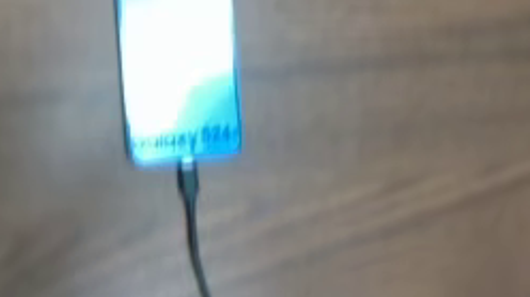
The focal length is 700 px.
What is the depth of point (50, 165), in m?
0.44
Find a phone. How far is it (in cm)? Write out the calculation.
Pixel: (174, 39)
Edges: (119, 44), (236, 35)
Span in the image = sqrt((236 - 119)**2 + (44 - 35)**2) = 117 px
Physical span ~ 7.7 cm
Distance = focal length * physical span / span in the image = 700 * 7.7 / 117 = 46.1 cm
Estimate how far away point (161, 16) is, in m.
0.45
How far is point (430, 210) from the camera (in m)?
0.49
